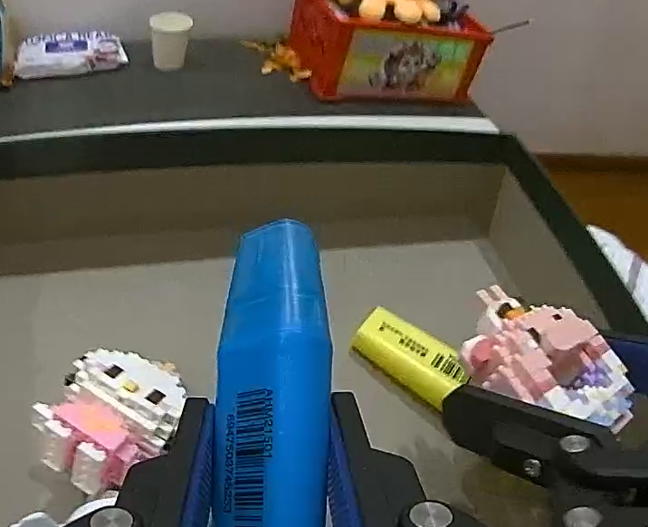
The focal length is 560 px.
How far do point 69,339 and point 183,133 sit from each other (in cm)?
9.2

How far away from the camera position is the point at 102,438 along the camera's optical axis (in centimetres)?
14.3

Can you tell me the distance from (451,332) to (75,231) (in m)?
0.169

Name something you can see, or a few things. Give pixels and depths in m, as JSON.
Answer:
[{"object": "dark-rimmed tray", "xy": [185, 145], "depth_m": 0.212}, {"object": "blue marker", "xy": [272, 443], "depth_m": 0.098}]

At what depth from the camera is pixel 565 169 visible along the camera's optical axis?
70.78 inches

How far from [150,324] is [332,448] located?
0.130m

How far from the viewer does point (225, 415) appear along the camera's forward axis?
0.104m

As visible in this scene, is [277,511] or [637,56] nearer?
[277,511]

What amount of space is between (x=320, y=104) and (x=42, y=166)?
0.784m

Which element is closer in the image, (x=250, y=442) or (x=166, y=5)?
(x=250, y=442)

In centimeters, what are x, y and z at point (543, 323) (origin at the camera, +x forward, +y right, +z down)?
(15.9, 6.7, 1.8)

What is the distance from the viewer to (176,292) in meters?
0.225

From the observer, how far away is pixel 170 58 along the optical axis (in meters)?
0.898

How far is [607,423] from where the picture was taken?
0.144 m

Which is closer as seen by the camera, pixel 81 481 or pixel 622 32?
pixel 81 481

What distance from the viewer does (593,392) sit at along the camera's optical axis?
14.7 centimetres

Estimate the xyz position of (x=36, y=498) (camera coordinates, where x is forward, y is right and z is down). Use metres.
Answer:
(0.155, -0.094, 0.079)

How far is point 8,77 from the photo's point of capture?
0.787m
